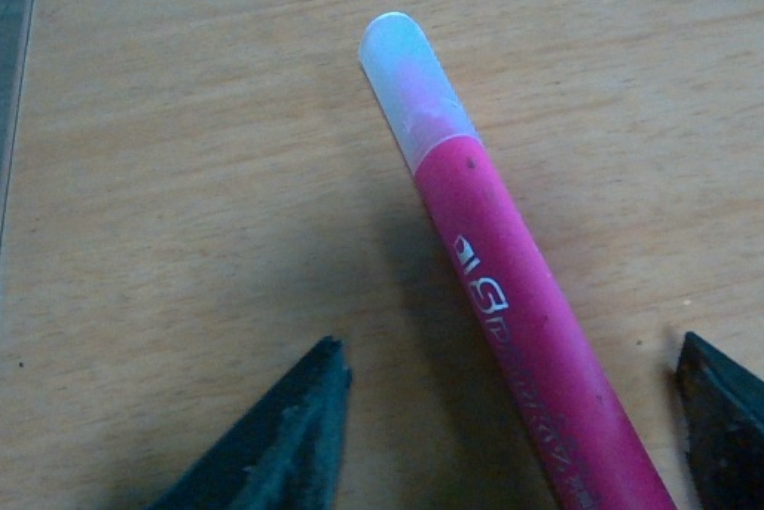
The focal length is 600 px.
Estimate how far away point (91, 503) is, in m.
0.097
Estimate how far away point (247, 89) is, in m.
0.133
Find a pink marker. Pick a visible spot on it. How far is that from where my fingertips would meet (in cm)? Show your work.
Where the fingertips would meet: at (505, 355), depth ≈ 10.2 cm
Pink marker: at (558, 388), depth ≈ 8.9 cm
Ahead = object depth − fingertip depth = 8.9 − 10.2 = -1.3 cm
Right of the fingertips ≈ 0.7 cm
Down from the fingertips ≈ 0.3 cm
Distance = √(ahead² + right² + down²) = √((-1.3)² + 0.7² + 0.3²) = 1.5 cm
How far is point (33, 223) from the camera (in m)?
0.120
